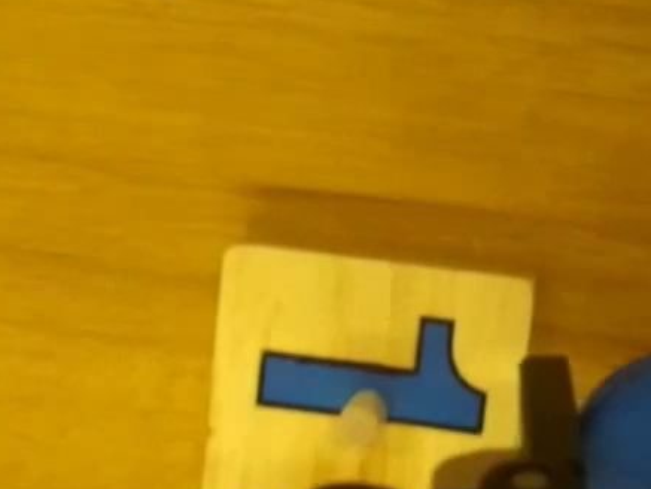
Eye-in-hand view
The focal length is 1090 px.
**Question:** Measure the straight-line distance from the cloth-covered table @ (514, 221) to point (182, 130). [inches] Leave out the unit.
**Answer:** Not in view.

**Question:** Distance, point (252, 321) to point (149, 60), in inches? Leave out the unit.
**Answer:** 1.9

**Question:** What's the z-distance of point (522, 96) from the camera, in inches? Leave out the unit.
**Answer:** 7.5

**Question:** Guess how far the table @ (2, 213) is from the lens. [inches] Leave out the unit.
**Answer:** 8.3

